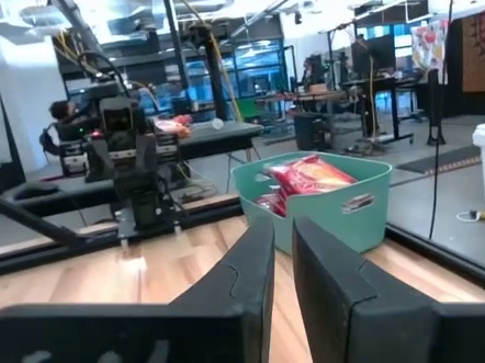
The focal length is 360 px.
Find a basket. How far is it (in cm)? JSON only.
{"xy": [348, 210], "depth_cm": 50.6}
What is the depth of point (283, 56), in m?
5.200
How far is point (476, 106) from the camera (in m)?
5.191
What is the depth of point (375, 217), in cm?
52.2
